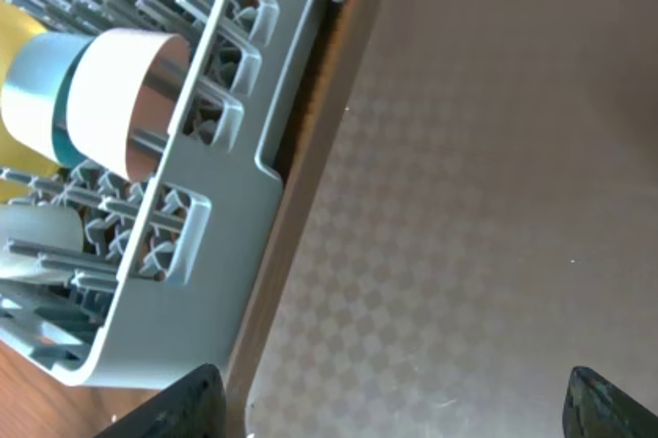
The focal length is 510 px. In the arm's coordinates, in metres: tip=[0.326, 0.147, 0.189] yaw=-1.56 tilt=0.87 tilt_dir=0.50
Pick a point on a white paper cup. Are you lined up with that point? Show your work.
White paper cup: at (118, 105)
Where the gripper would land, going straight down: (576, 396)
Offset right in the image ≈ -0.254 m
Offset up in the image ≈ 0.182 m
Image right, in the arm's axes = (cos(yaw), sin(yaw)) = (cos(-1.56), sin(-1.56)) = (0.011, -1.000)
Image up, in the arm's axes = (-sin(yaw), cos(yaw)) = (1.000, 0.011)
Move = offset right * image right + offset up * image up = -0.254 * (0.011, -1.000) + 0.182 * (1.000, 0.011) = (0.179, 0.256) m
Goal = tip + move = (0.326, 0.147) + (0.179, 0.256) = (0.505, 0.403) m
Distance to move = sqrt(0.179^2 + 0.256^2) = 0.312 m
Lined up (within 0.02 m)? 0.312 >= 0.02, so no
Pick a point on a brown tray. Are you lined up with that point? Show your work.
Brown tray: at (555, 208)
Where the gripper would land, going straight down: (576, 396)
Offset right in the image ≈ -0.001 m
Offset up in the image ≈ 0.101 m
Image right, in the arm's axes = (cos(yaw), sin(yaw)) = (cos(-1.56), sin(-1.56)) = (0.011, -1.000)
Image up, in the arm's axes = (-sin(yaw), cos(yaw)) = (1.000, 0.011)
Move = offset right * image right + offset up * image up = -0.001 * (0.011, -1.000) + 0.101 * (1.000, 0.011) = (0.101, 0.002) m
Goal = tip + move = (0.326, 0.147) + (0.101, 0.002) = (0.427, 0.149) m
Distance to move = sqrt(0.101^2 + 0.002^2) = 0.101 m
Lined up (within 0.02 m)? 0.101 >= 0.02, so no
